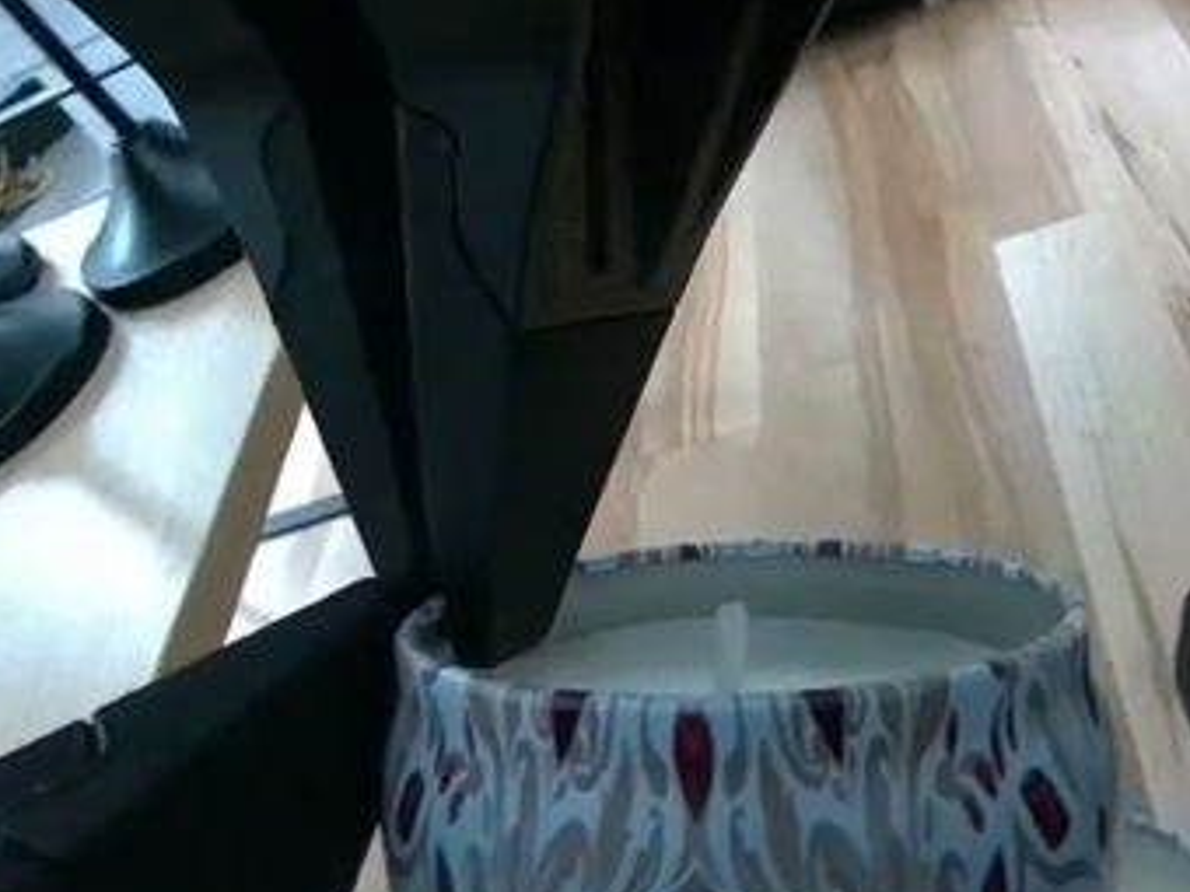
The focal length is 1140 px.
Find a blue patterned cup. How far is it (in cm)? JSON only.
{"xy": [750, 841], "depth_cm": 7.5}
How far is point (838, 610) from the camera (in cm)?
12.4
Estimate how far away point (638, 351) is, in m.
0.11
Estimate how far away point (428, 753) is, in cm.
8.7
